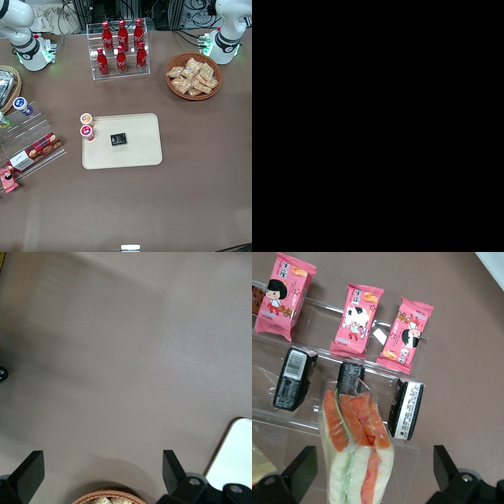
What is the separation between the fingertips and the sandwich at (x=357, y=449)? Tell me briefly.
0.8 inches in a straight line.
